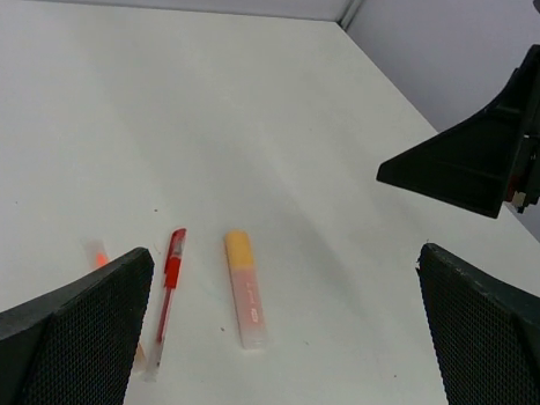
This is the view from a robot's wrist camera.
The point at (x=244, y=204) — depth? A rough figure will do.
51 centimeters.
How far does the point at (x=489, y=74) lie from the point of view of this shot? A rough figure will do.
78 centimeters.
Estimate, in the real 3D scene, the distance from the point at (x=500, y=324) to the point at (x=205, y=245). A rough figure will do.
38 centimeters.
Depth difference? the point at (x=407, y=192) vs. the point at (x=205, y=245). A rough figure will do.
20 centimeters.
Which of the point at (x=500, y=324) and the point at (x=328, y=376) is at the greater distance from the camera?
The point at (x=328, y=376).
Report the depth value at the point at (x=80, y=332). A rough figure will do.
10 centimeters.
